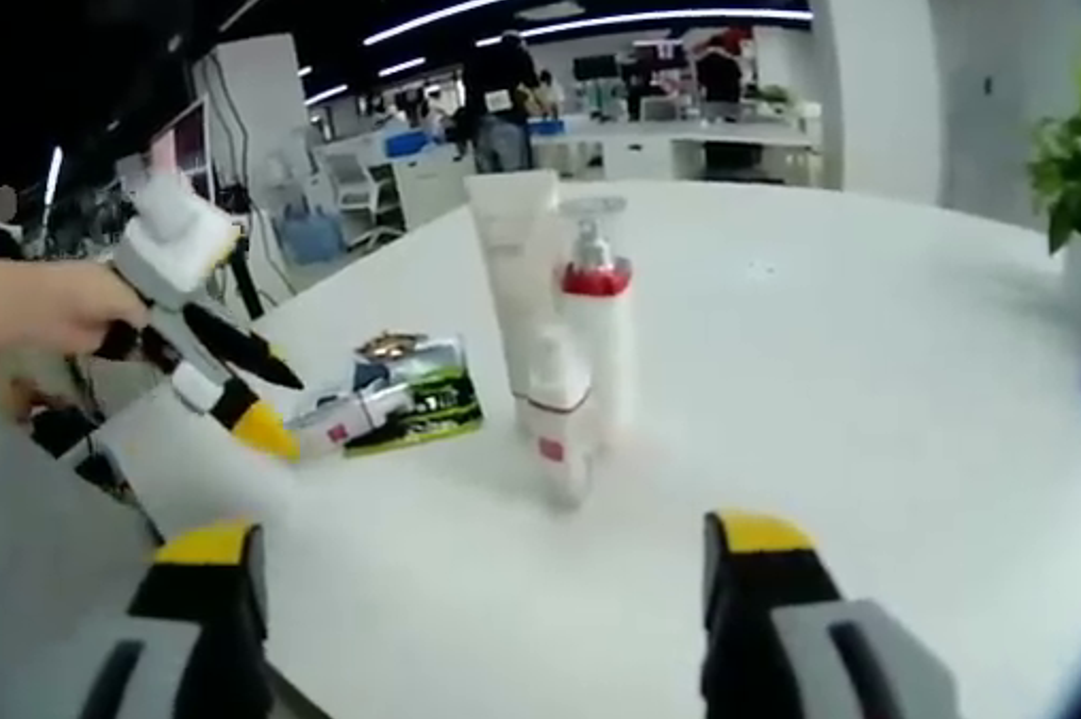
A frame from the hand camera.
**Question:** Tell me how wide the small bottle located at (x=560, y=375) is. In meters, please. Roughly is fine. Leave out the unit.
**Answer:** 0.03

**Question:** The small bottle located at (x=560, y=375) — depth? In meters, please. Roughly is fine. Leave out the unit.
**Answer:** 0.22

